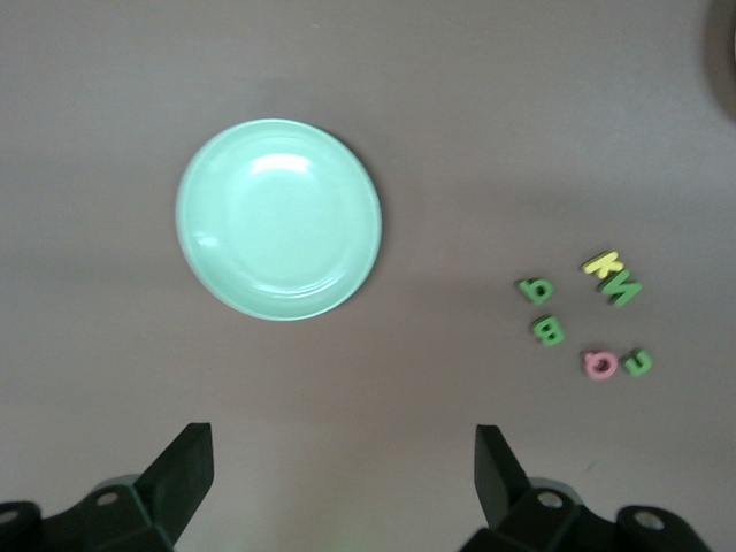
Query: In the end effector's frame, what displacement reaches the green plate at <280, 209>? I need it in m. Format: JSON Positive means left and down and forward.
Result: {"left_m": 0.084, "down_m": -0.109, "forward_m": 0.302}
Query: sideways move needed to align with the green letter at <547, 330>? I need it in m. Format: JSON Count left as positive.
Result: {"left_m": -0.200}
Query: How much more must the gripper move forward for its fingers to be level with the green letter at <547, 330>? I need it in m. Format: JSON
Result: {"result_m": 0.315}
